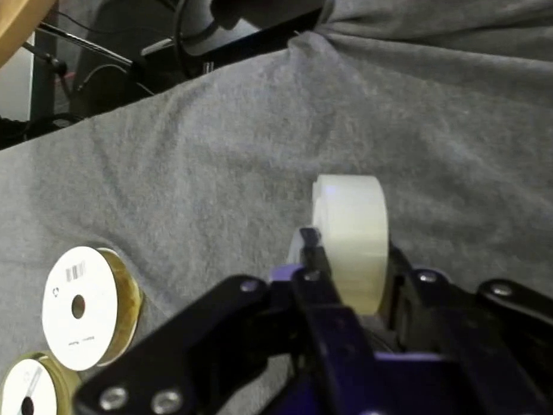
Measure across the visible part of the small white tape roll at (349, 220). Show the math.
True size ~ 2.2 cm
Opposite edges: (323, 244), (388, 244)
Size in pixels = 388 - 323 = 65 px
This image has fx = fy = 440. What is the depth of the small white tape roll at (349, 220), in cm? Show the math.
Distance from the camera = focal length * true size / size in pixels = 440 * 2.2 / 65 = 14.9 cm
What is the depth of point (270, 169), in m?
0.316
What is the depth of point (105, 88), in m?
1.346
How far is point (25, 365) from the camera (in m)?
0.398
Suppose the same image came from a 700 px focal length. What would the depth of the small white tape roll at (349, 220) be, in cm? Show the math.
Distance from the camera = focal length * true size / size in pixels = 700 * 2.2 / 65 = 23.7 cm
